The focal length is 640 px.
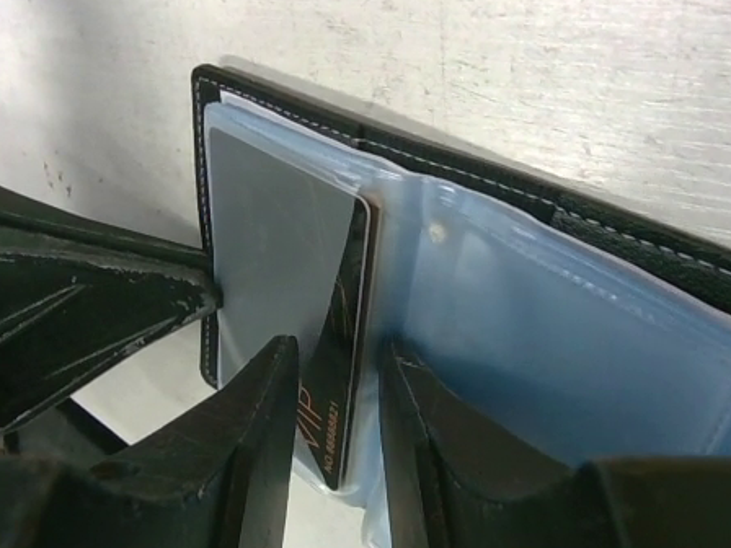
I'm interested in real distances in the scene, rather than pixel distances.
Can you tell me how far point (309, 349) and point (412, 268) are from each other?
0.129 feet

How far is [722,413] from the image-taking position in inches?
4.04

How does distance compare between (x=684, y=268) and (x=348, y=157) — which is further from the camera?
(x=348, y=157)

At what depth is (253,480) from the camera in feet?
0.25

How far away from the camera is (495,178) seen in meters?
0.12

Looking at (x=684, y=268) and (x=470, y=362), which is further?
(x=470, y=362)

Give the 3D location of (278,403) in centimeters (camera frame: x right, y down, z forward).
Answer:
(-1.5, 2.2, 10.8)

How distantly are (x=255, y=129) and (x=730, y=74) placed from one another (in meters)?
0.10

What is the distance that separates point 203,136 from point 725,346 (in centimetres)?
12.9

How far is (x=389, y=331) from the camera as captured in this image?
14.5 cm

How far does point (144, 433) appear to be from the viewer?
10.61 inches

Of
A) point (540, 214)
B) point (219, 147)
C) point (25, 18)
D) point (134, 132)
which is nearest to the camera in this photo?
point (540, 214)

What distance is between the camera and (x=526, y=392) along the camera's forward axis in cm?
12.6

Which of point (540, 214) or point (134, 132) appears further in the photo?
point (134, 132)

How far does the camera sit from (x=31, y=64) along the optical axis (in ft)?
0.78

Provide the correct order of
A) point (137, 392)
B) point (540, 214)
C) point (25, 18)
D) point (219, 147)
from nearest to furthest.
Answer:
point (540, 214)
point (219, 147)
point (25, 18)
point (137, 392)

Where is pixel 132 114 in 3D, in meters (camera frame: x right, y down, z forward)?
(-0.074, -0.051, 0.202)

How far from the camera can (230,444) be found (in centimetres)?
8.4

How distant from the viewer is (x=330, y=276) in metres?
0.15

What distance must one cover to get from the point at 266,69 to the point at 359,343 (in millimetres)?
70

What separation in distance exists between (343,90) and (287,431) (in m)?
0.07

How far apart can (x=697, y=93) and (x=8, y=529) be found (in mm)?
102

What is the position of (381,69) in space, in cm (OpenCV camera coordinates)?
(0.3, -4.3, 13.3)
